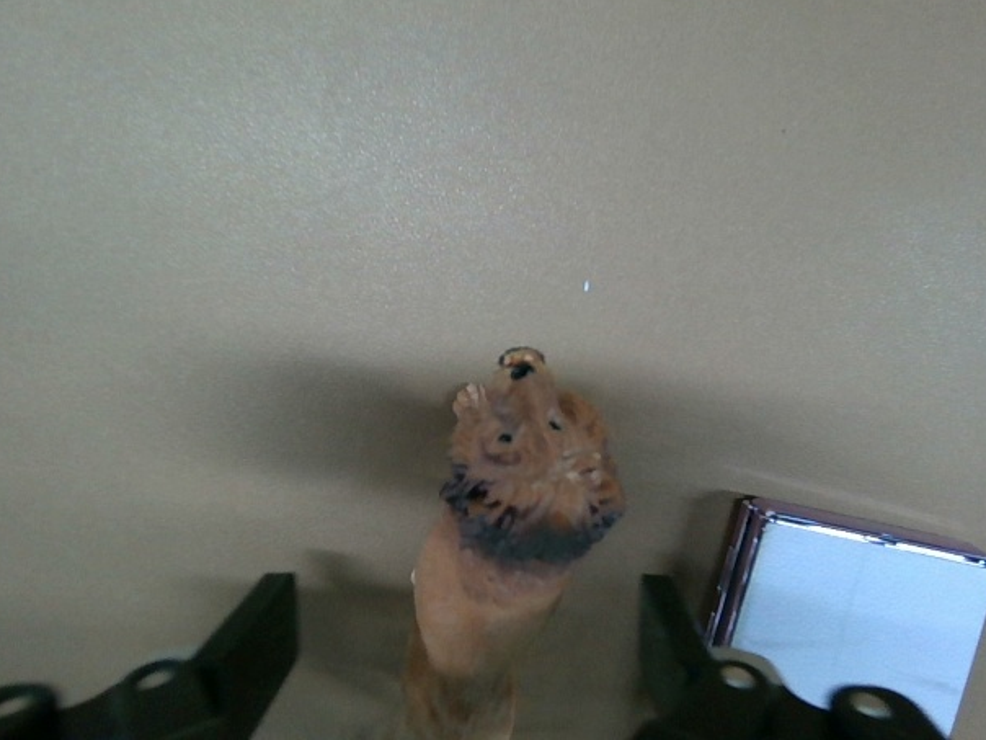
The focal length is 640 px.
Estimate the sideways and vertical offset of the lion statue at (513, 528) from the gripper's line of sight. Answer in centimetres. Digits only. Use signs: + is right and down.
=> [+1.1, -3.6]
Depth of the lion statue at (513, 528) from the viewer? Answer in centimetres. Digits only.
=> 11.3
